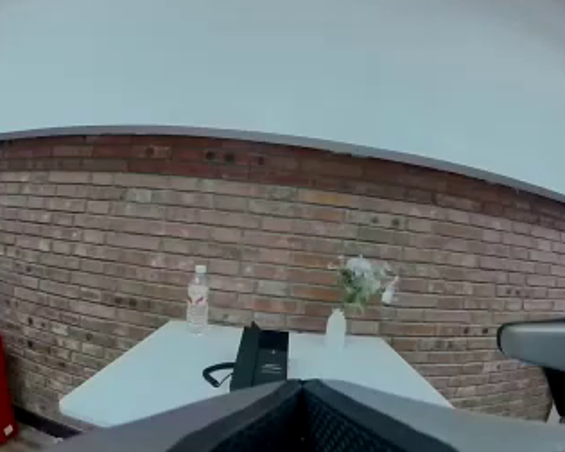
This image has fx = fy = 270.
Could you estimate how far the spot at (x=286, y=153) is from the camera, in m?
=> 1.017m.
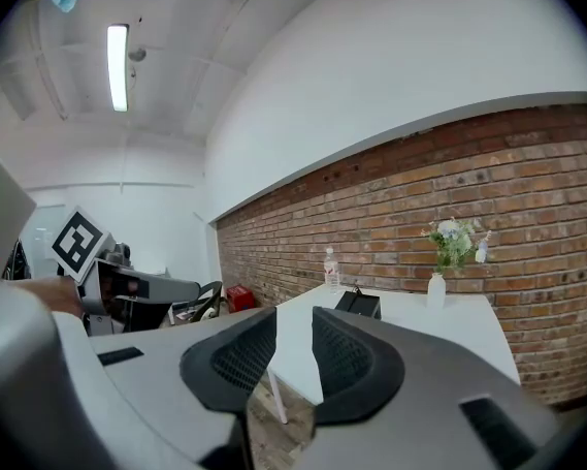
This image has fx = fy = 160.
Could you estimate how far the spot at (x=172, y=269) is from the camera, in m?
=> 2.112m.
